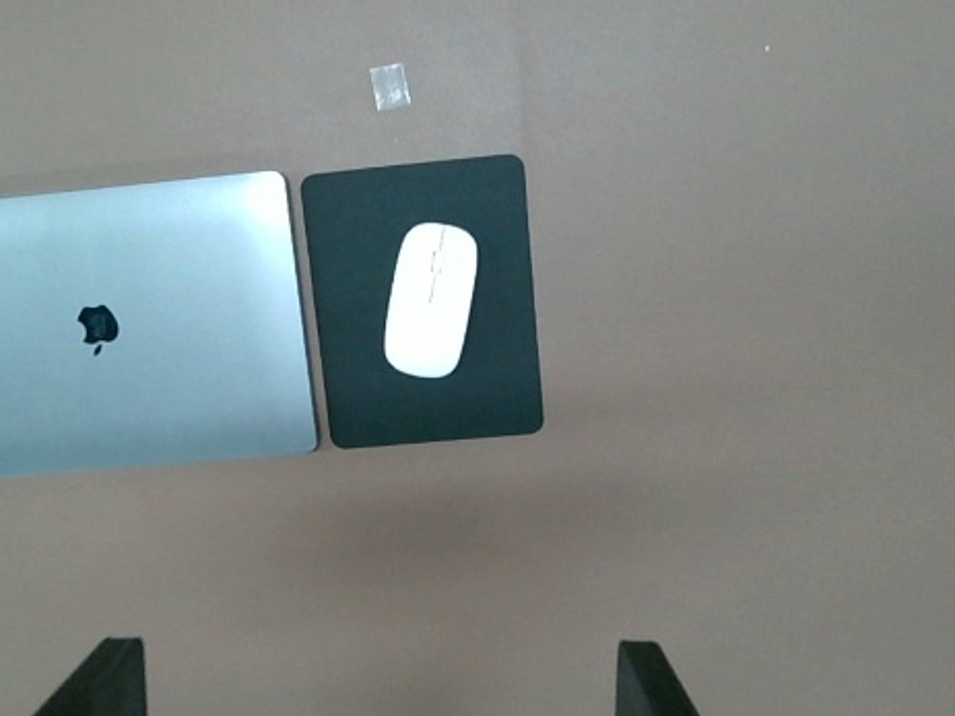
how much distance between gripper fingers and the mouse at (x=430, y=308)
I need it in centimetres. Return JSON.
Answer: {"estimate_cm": 43.3}
